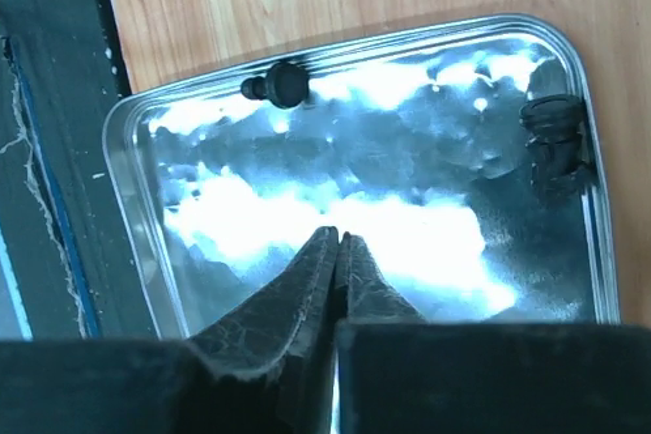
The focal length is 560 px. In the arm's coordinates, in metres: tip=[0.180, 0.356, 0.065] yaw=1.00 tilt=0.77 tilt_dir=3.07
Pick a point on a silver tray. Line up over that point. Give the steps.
Silver tray: pixel (392, 161)
Spot straight below the gripper: (402, 201)
Error right in the image ≈ -0.004 m
Error up in the image ≈ 0.013 m
Image right, in the arm's axes = (cos(yaw), sin(yaw)) = (cos(1.00), sin(1.00)) = (0.540, 0.841)
Image up, in the arm's axes = (-sin(yaw), cos(yaw)) = (-0.841, 0.540)
Move = error right * image right + error up * image up = -0.004 * (0.540, 0.841) + 0.013 * (-0.841, 0.540) = (-0.013, 0.004) m
Goal = tip + move = (0.180, 0.356) + (-0.013, 0.004) = (0.167, 0.360) m
Length of the move = sqrt((-0.013)^2 + 0.004^2) = 0.014 m
Lined up before moving (within 0.02 m)? 0.014 < 0.02, so yes
